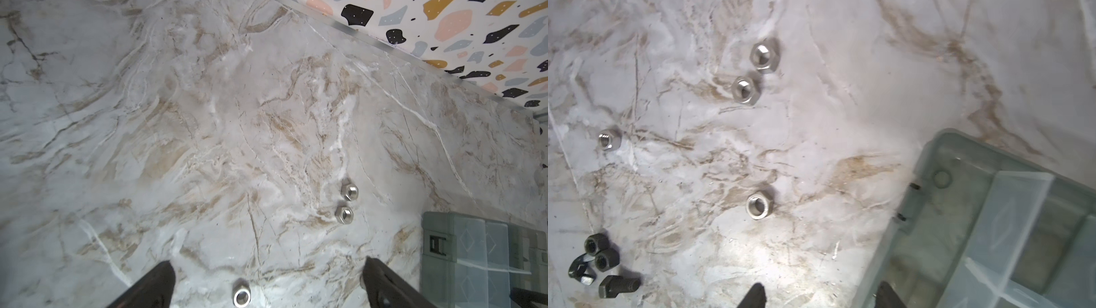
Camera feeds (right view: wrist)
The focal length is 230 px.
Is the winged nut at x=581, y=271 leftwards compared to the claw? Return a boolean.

true

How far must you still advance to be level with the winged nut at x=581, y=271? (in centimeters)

13.0cm

